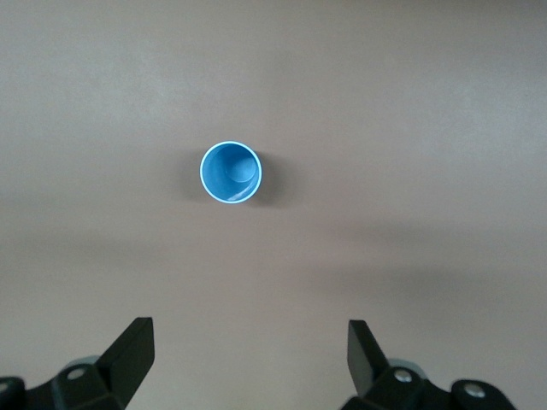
1. how do i move the hand so it points straight at the light-blue cup at (231, 170), left/right and up/down
In inches, please.
2.2 left, 2.9 up
2. How far forward is the light-blue cup at (231, 170), measured from the fingertips along where the gripper points? In inches, please. Just the number.
14.4
